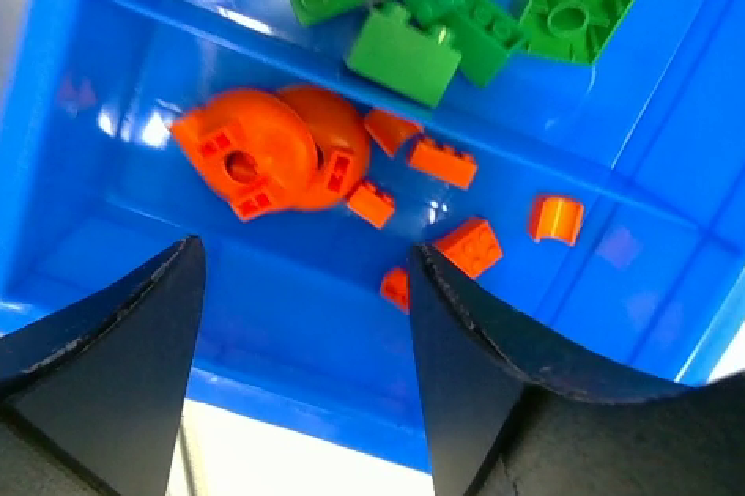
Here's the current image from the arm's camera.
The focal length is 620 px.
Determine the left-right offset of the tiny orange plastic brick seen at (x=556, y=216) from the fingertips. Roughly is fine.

9 centimetres right

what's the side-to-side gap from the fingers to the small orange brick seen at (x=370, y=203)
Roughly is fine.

2 centimetres right

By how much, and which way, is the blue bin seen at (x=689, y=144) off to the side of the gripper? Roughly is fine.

12 centimetres right

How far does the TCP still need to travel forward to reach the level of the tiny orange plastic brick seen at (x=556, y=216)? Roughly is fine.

~6 centimetres

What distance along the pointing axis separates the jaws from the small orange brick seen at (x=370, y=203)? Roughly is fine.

~6 centimetres

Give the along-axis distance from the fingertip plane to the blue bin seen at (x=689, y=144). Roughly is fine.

~6 centimetres

